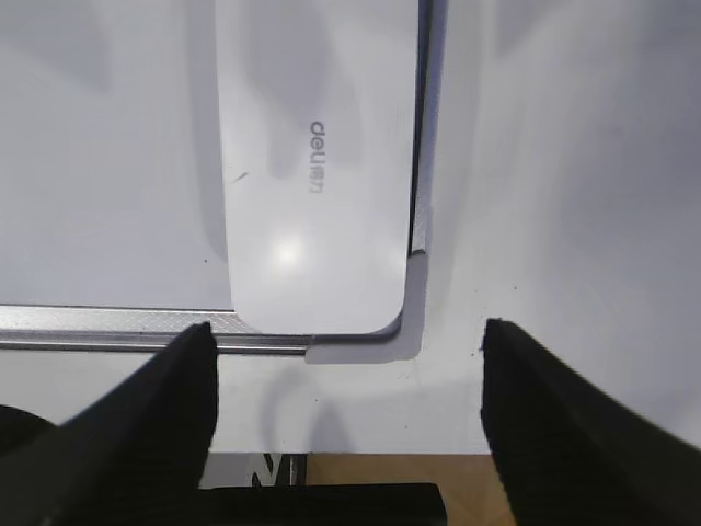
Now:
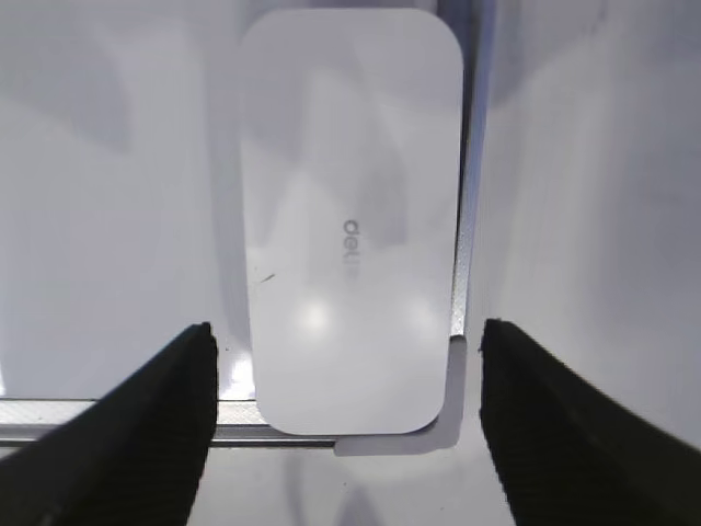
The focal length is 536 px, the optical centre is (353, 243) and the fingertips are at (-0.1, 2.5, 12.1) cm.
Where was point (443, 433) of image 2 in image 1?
[405, 343]
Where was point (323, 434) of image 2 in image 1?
[294, 334]
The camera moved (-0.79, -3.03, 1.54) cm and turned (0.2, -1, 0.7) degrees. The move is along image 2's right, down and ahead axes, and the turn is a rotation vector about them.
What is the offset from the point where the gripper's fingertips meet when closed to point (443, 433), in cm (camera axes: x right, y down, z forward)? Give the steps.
Same point in image 1: (405, 343)
Lens distortion: small
Corrected for the turn = (405, 343) rotated by (-0.2, 1, -0.7) degrees = (416, 344)
Disparity in y = 344 - 433 = -89 px
Pixels from centre = 344 - 243 = 101 px
Depth = (focal length * move down - pixels from centre * move ahead) / disparity = (536 * (-3.03) - 101 * 1.54) / (-89) = (-1624.08 - 155.54) / (-89) = -1779.62 / (-89) = 20.0 cm
Right of the camera = (x - centre x) * depth / focal length = (443 - 353) * 20.0 / 536 = 3.4 cm
Down from the camera = (y - centre y) * depth / focal length = (433 - 243) * 20.0 / 536 = 7.1 cm
Offset = (right, down, depth) - fingertips = (3.4, 7.1, 20.0) - (-0.1, 2.5, 12.1) = (3.5, 4.6, 7.9) cm
Between the fingers? no
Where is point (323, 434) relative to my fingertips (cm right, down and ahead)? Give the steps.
Same point in image 1: (294, 334)
Lens distortion: small
Corrected for the turn = (294, 334) rotated by (-0.2, 1, -0.7) degrees = (305, 336)
Disparity in y = 336 - 434 = -98 px
Pixels from centre = 336 - 243 = 93 px
Depth = (focal length * move down - pixels from centre * move ahead) / disparity = (536 * (-3.03) - 93 * 1.54) / (-98) = (-1624.08 - 143.22) / (-98) = -1767.3 / (-98) = 18.0 cm
Right of the camera = (x - centre x) * depth / focal length = (323 - 353) * 18.0 / 536 = -1.0 cm
Down from the camera = (y - centre y) * depth / focal length = (434 - 243) * 18.0 / 536 = 6.4 cm
Offset = (right, down, depth) - fingertips = (-1.0, 6.4, 18.0) - (-0.1, 2.5, 12.1) = (-0.9, 3.9, 5.9) cm
Between the fingers? no
